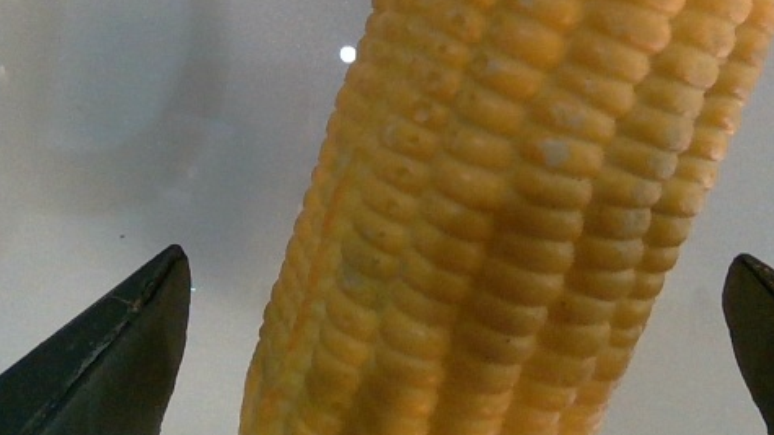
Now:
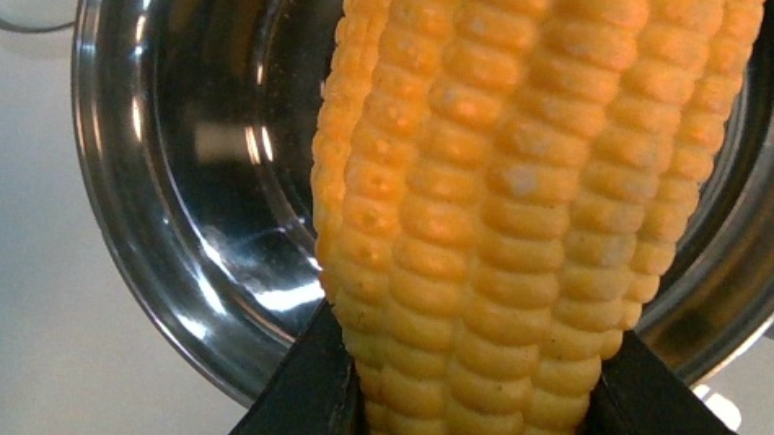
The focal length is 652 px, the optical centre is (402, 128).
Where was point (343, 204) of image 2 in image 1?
moved
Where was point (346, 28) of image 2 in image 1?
moved
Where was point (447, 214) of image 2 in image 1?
moved
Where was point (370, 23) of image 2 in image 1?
moved
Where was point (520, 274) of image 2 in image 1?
moved
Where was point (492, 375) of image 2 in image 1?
moved
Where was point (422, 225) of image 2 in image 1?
moved
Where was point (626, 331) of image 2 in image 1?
on the gripper
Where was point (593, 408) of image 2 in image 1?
on the gripper
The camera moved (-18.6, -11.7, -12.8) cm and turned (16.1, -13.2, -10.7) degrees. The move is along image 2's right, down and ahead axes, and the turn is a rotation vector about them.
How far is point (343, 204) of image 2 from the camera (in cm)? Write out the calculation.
Match in image 1: it moved, so can't triangulate
Estimated depth ≈ 7.2 cm
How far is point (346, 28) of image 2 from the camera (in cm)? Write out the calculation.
Match in image 1: it moved, so can't triangulate
Estimated depth ≈ 7.7 cm
